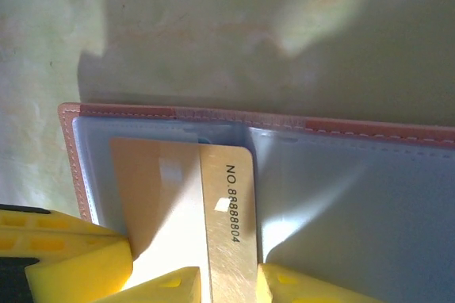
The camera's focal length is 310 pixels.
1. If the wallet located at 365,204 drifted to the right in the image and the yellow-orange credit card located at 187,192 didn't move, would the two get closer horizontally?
No
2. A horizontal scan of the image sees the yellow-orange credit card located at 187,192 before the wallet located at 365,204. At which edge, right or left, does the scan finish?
Right
